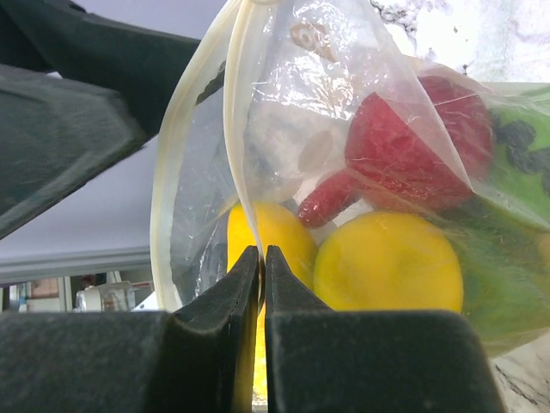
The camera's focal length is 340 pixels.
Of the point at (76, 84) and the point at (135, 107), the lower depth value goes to the point at (76, 84).
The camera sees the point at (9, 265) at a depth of 535 millimeters.
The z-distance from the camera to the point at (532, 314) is 215 millimeters.
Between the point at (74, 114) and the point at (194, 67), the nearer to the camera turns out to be the point at (74, 114).
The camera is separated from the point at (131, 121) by 75 millimeters.
